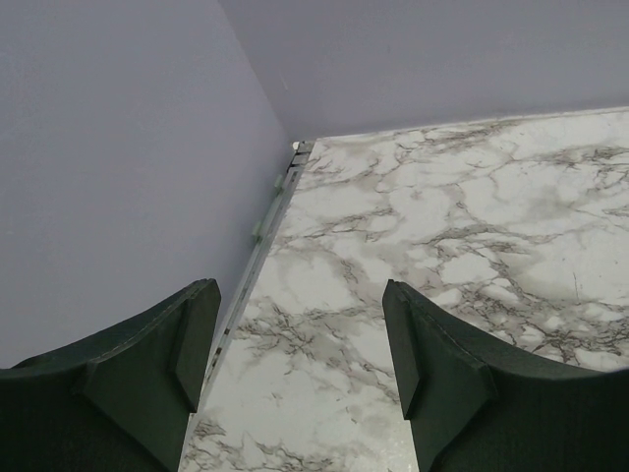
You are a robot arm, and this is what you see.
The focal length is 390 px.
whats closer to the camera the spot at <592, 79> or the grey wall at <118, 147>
the grey wall at <118, 147>
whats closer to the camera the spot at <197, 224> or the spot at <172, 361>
the spot at <172, 361>
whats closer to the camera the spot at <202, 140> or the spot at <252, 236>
the spot at <202, 140>
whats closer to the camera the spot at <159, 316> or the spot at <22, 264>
the spot at <159, 316>
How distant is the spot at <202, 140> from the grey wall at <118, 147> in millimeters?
approx. 130 millimetres
